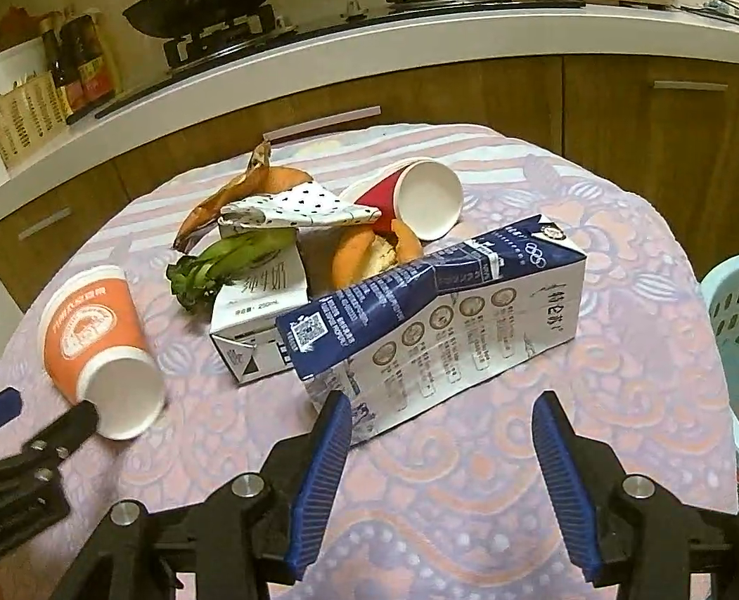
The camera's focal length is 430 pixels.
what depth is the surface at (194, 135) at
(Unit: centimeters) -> about 48.5 centimeters
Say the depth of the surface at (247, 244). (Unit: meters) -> about 0.260 meters
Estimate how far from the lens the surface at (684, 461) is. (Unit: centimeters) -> about 14.1 centimeters
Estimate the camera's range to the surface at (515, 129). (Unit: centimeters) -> about 49.3 centimeters
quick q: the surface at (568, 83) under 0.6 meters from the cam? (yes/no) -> yes
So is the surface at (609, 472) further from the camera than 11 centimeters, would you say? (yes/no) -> no
